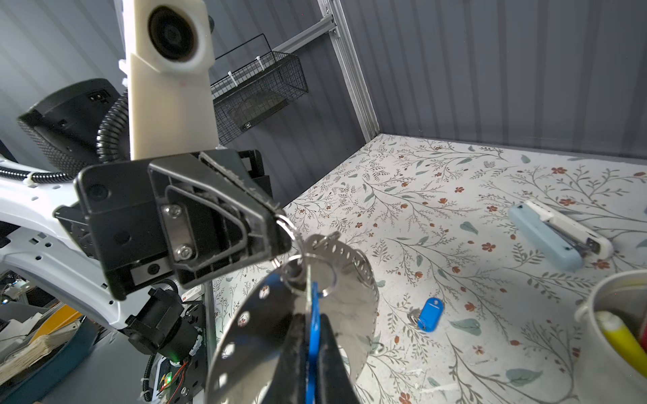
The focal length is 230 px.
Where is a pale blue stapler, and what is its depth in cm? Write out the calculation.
Position in the image: (546, 234)
Endpoints: (546, 257), (568, 217)
Apparent size = sqrt((568 - 546)^2 + (257 - 217)^2) = 46 px
Physical size ≈ 5.9 cm
Depth = focal length * physical size / apparent size = 230 * 5.9 / 46 = 29.5 cm
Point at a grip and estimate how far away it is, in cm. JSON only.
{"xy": [276, 213], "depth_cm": 8.0}
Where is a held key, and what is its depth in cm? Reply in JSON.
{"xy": [313, 315], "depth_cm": 7.9}
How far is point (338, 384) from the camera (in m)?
0.062
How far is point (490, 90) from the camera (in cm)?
48.3
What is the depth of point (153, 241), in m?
0.123
